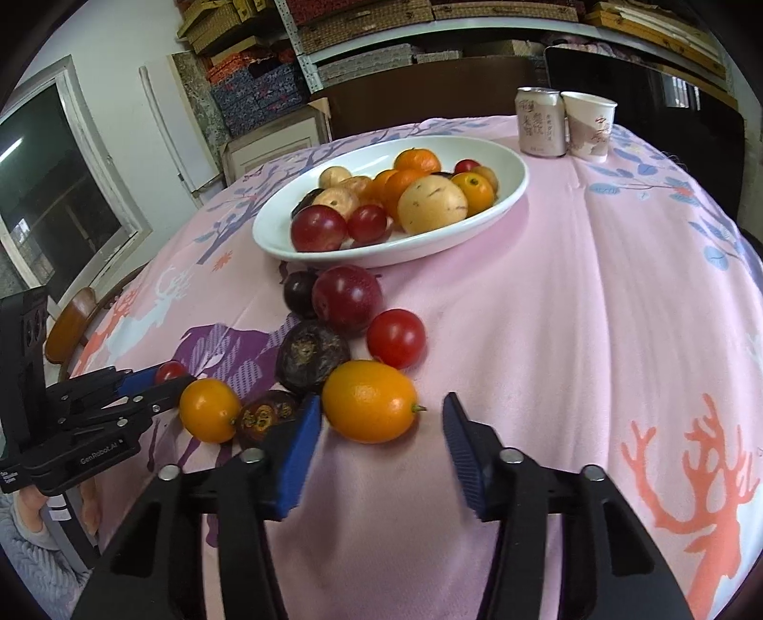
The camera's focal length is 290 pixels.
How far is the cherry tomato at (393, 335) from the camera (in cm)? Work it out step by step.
Physical span ≈ 3.0 cm
Opposite edges: (369, 324), (425, 350)
Span in the image = √((425 - 369)² + (350 - 324)²) = 62 px
Distance = focal length × physical span / span in the image = 290 × 3.0 / 62 = 14.0 cm
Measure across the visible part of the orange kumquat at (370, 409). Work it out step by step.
Physical span ≈ 3.5 cm
Opposite edges: (370, 360), (370, 443)
Span in the image = 443 - 360 = 83 px
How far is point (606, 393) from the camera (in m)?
0.104
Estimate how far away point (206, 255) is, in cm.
33.2
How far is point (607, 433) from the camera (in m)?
0.093
